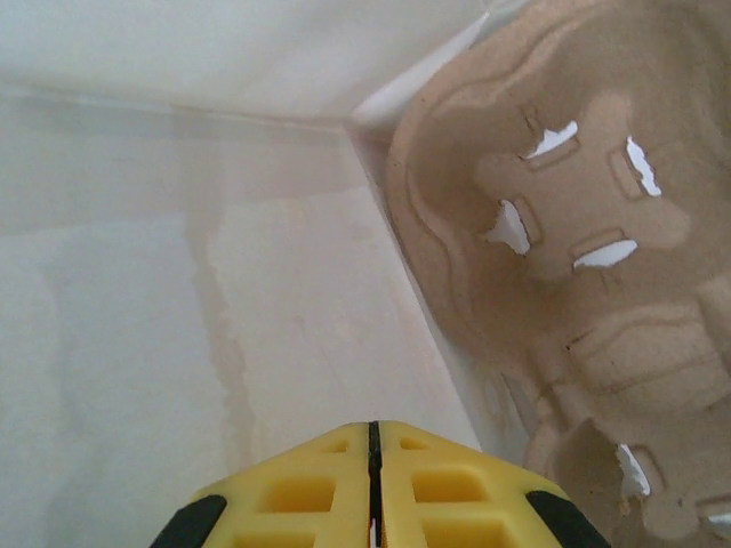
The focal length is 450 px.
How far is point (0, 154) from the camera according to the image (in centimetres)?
18.6

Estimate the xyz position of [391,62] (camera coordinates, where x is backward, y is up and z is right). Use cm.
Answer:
(-19.1, 9.1, 1.0)

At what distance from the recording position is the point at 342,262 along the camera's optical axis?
19.8cm

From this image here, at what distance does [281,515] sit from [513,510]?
3.1cm

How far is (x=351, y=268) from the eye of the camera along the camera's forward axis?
19.7cm

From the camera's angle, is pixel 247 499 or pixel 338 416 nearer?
pixel 247 499

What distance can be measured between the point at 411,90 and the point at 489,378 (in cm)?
12.7

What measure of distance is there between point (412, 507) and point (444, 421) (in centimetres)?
13.8

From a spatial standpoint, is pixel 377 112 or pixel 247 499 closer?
pixel 247 499

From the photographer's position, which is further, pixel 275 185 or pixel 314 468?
pixel 275 185

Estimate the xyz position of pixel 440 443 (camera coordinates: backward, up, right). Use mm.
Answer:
(-79, -30, 13)

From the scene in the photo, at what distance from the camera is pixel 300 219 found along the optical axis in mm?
200

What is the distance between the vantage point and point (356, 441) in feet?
0.262

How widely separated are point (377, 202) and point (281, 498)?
141mm

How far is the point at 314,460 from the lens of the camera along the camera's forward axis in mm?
73

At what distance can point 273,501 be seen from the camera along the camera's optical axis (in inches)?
2.65

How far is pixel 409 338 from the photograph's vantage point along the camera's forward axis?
0.193 metres

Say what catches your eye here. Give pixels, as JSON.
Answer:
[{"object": "brown cardboard cup carrier", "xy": [548, 263]}]
